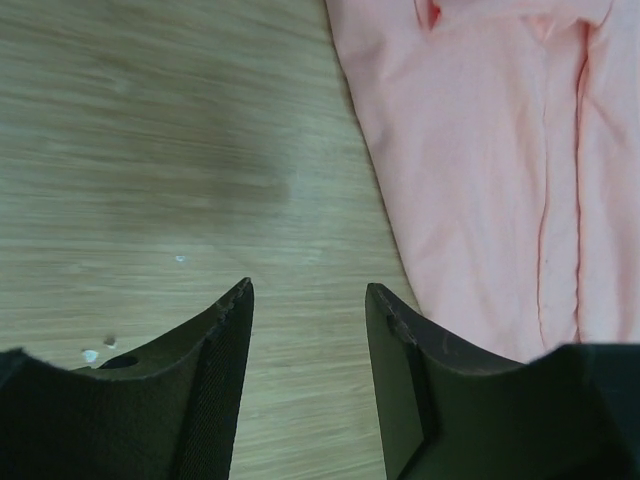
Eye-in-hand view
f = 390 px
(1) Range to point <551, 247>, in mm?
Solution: About 269 mm.
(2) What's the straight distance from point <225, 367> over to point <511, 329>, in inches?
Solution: Just about 10.3 in.
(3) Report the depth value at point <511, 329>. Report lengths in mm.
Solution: Somewhere near 297 mm.
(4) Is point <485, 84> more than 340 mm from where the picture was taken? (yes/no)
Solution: no
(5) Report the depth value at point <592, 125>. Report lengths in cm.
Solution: It's roughly 22.9 cm from the lens.
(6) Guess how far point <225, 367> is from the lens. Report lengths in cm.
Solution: Approximately 10.1 cm.
